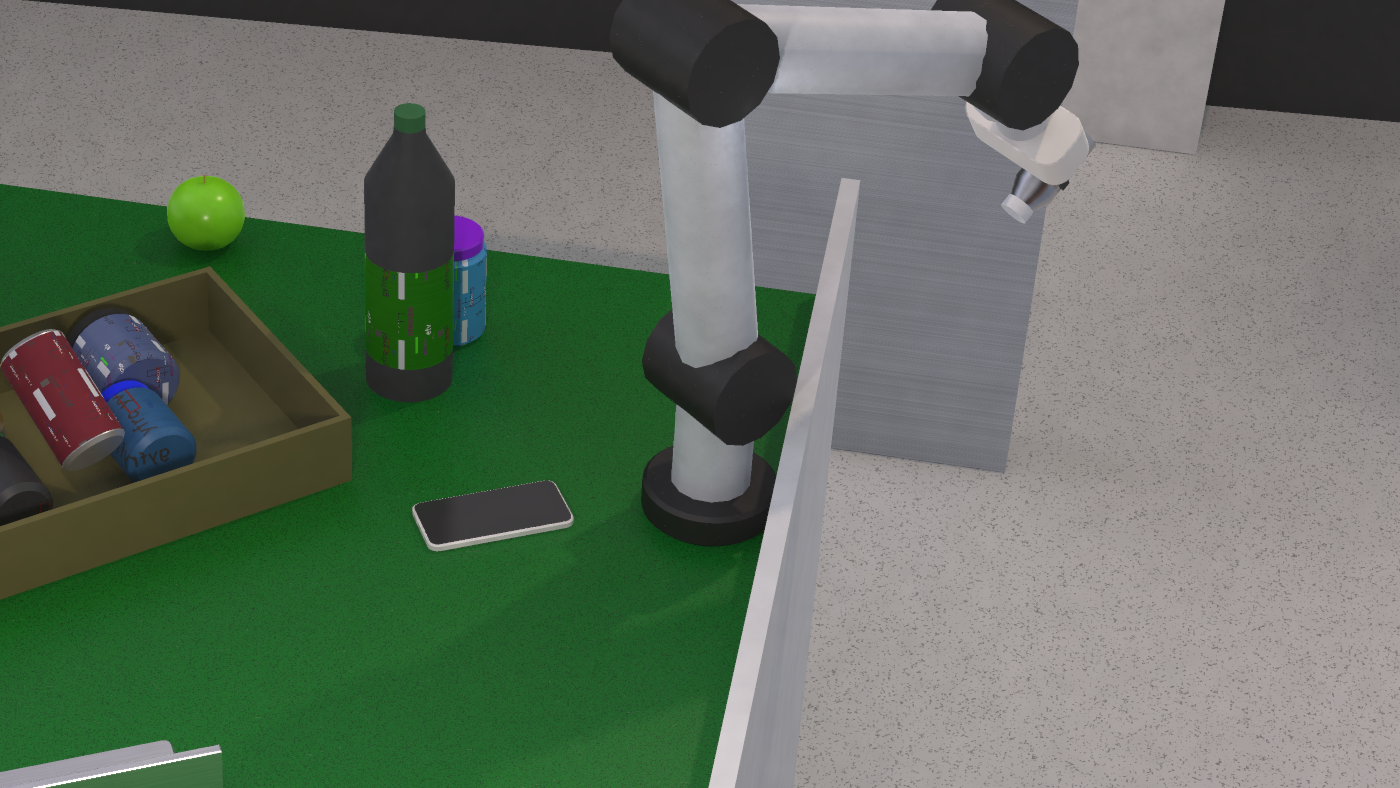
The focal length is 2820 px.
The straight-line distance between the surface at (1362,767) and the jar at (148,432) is 6 ft.
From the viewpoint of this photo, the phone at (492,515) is 9 ft away.
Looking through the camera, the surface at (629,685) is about 8 ft away.
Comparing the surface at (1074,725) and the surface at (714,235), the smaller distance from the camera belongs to the surface at (714,235).
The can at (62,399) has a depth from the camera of 9 ft.
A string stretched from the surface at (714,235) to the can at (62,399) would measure 2 ft.
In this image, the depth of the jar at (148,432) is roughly 9 ft.
